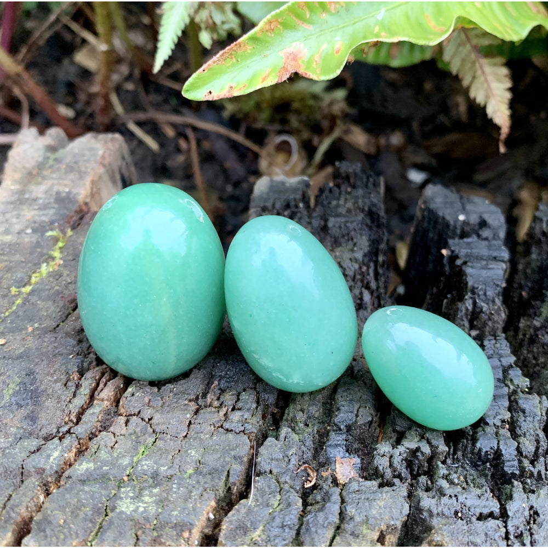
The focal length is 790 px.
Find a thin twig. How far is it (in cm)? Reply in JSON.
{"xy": [194, 123], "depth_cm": 29.8}
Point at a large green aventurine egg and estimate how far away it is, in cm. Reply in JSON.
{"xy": [152, 281], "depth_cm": 17.6}
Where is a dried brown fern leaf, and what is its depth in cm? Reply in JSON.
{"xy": [481, 75], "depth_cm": 23.1}
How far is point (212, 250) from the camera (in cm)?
18.1
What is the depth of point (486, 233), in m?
0.21
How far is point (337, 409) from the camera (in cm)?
18.4
